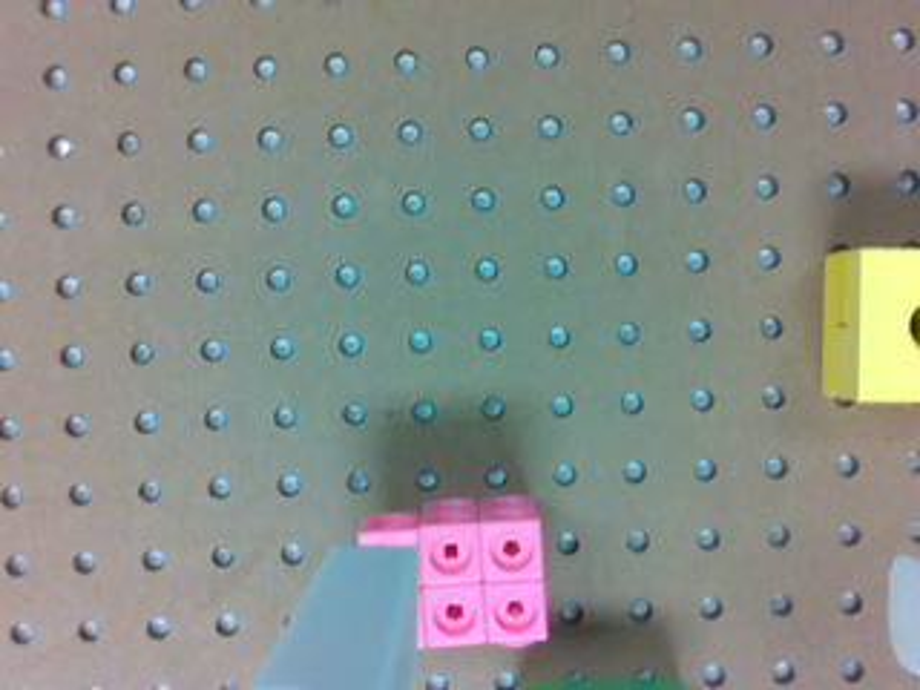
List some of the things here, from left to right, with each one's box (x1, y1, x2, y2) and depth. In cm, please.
pink plastic block: [356, 512, 420, 546], 28.0 cm
pink plastic block: [420, 497, 483, 586], 27.6 cm
pink plastic block: [420, 584, 486, 647], 28.1 cm
pink plastic block: [480, 494, 543, 584], 27.5 cm
pink plastic block: [483, 581, 549, 647], 28.2 cm
yellow block: [822, 250, 920, 402], 28.1 cm

